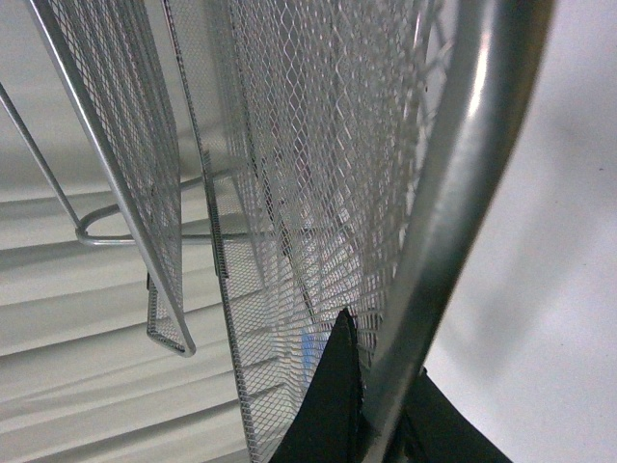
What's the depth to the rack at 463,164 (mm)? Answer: 63 mm
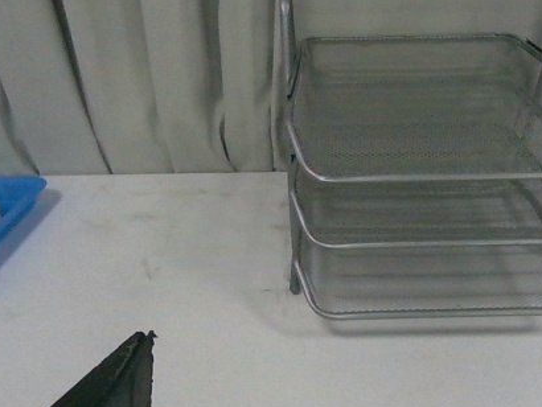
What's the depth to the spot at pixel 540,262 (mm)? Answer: 537 mm
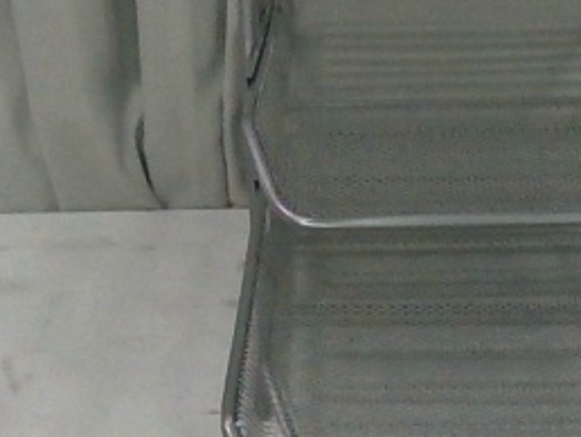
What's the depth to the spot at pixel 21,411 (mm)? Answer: 521 mm
